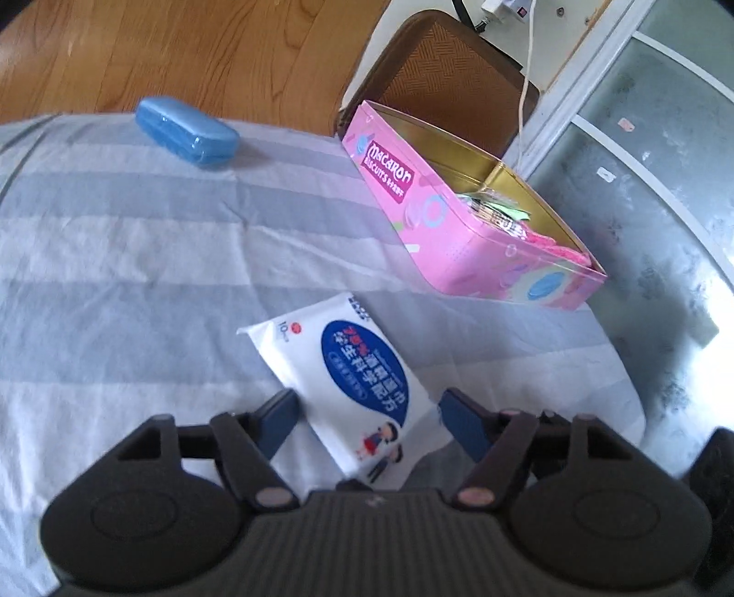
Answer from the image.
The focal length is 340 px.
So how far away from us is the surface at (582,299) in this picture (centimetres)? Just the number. 40.8
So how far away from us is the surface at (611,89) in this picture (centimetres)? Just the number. 44.9
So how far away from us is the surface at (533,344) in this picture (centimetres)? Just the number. 30.9
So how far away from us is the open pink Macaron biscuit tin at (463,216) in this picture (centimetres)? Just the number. 25.1
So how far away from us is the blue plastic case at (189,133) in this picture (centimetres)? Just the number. 22.2
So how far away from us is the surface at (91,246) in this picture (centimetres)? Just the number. 15.0
